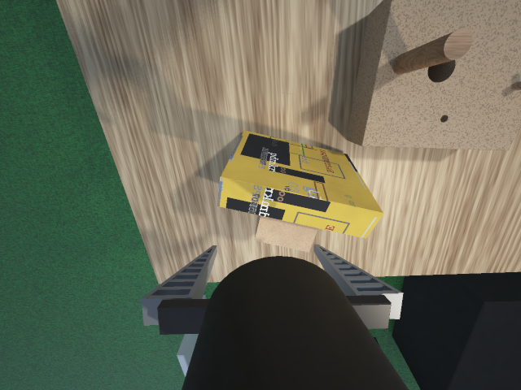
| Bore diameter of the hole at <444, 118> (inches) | 0.3 |
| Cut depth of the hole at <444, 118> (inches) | 0.2 |
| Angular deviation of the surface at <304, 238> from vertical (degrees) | 90 |
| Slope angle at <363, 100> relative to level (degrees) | 90 |
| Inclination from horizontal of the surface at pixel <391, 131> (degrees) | 0 |
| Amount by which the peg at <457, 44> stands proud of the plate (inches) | 2.6 |
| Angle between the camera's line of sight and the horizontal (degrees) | 67 |
